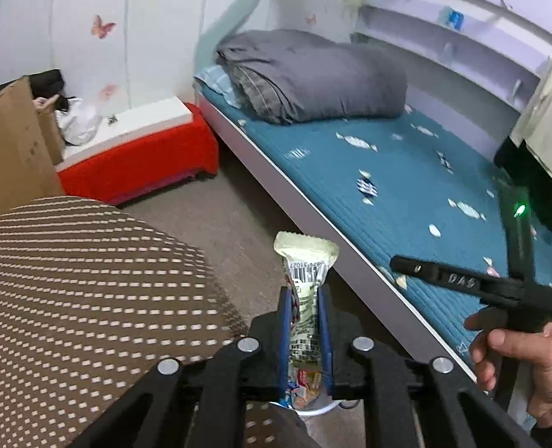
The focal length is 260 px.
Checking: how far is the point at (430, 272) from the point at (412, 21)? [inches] Around 68.1 inches.
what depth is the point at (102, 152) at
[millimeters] It's about 933 millimeters away.
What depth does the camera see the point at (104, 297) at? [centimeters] Its depth is about 17.7 centimeters.
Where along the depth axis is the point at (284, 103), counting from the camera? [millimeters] Somewhere near 895 millimeters.
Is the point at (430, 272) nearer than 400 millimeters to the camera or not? Yes.
